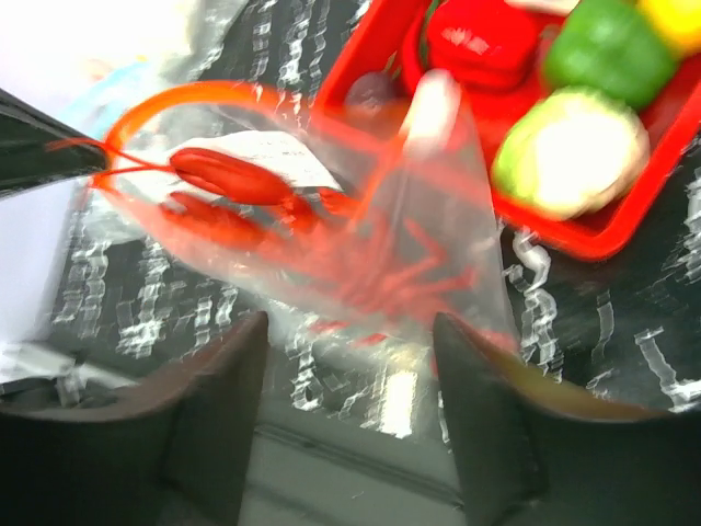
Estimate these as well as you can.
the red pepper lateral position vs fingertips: 11 centimeters right
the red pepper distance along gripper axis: 29 centimeters
